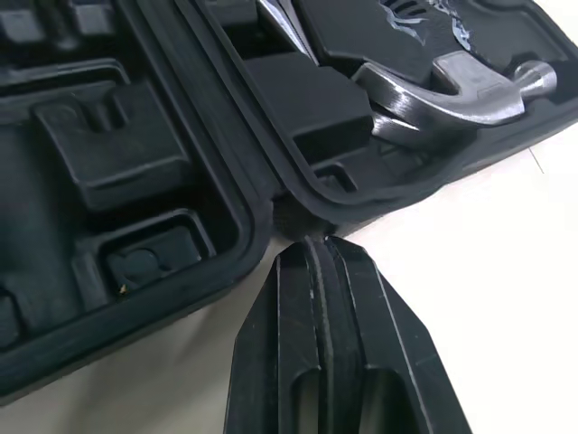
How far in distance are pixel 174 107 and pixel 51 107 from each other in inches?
1.24

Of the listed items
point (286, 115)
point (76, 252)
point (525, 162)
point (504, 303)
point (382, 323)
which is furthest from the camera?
point (525, 162)

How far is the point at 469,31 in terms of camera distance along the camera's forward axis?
6.76 inches

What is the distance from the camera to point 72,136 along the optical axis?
91 mm

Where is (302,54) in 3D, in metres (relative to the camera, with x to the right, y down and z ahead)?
(0.005, -0.058, 0.126)

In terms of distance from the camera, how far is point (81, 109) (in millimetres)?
96

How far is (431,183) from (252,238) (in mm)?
63

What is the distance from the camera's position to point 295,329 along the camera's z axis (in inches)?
2.44

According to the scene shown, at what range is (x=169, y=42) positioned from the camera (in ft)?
0.362

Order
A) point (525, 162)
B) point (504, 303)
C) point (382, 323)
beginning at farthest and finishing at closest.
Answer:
point (525, 162)
point (504, 303)
point (382, 323)

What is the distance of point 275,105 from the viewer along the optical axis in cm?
11.0

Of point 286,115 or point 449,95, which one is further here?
point 449,95

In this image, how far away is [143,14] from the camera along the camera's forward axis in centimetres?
11.1

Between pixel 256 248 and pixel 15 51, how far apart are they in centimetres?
8.9

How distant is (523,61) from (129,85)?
0.594 ft

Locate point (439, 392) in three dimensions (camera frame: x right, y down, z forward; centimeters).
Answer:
(2.3, 2.7, 5.4)

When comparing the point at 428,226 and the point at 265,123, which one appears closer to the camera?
the point at 265,123

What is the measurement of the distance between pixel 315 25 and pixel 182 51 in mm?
53

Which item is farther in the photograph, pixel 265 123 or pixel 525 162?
pixel 525 162

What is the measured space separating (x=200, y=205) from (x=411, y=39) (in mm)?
119

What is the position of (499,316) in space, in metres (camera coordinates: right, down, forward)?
(0.078, 0.036, 0.130)

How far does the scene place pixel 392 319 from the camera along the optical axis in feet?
0.210

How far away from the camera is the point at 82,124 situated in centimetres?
9.4
